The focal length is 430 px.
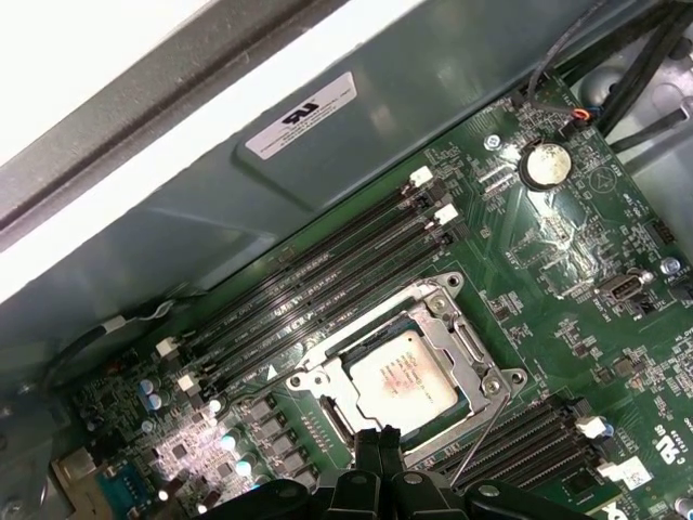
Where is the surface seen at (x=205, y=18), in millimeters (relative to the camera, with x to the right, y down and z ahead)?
(-22, -39, 67)

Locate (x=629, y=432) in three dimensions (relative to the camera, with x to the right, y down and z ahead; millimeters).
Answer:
(135, 79, 201)

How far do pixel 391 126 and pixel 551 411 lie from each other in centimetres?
15.1

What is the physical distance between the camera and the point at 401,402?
205 millimetres

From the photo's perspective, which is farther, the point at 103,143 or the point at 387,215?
the point at 387,215

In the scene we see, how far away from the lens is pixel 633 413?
0.659ft

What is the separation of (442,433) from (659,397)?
4.06 inches

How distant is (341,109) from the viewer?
0.116m

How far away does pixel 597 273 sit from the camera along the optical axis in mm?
202

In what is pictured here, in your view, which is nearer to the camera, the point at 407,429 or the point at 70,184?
the point at 70,184

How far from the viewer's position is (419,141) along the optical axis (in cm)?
19.8

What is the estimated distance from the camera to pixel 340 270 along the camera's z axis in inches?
8.44

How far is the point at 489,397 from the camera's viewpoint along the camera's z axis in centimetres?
20.4

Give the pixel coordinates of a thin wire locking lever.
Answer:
(480,440)

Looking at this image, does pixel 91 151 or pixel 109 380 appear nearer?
pixel 91 151

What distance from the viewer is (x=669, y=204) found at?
0.211m

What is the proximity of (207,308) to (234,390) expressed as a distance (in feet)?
0.148

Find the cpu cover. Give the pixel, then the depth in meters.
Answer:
(444,314), 0.205 meters

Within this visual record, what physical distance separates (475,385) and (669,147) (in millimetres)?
153
